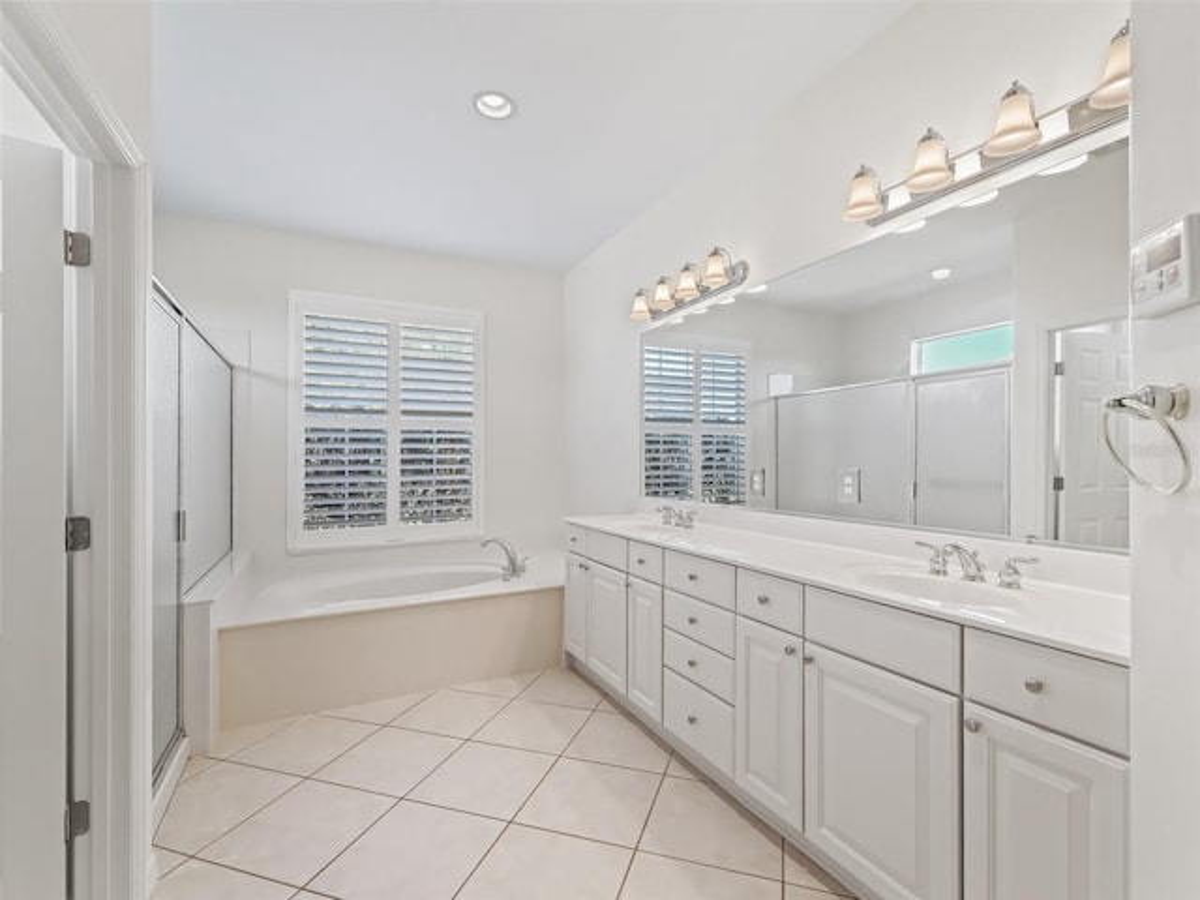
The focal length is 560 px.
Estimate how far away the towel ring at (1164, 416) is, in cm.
73.4
